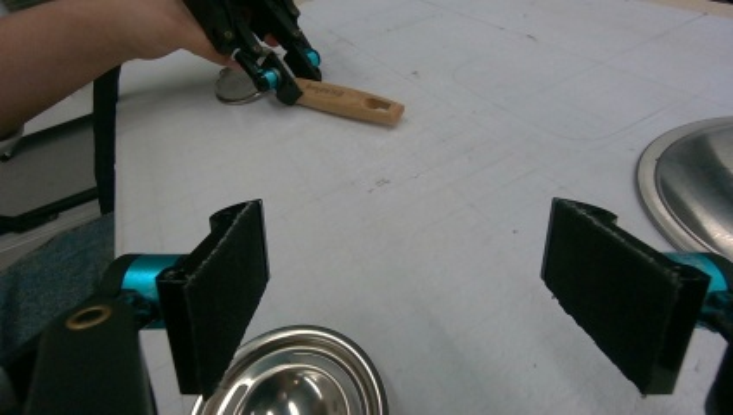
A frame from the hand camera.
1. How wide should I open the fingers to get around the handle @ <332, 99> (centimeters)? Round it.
Approximately 2 centimeters.
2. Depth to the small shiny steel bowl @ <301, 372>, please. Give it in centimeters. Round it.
Looks like 15 centimeters.
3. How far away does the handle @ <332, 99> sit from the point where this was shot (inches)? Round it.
Its depth is about 12 inches.
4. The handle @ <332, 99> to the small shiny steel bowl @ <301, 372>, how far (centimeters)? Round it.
roughly 21 centimeters
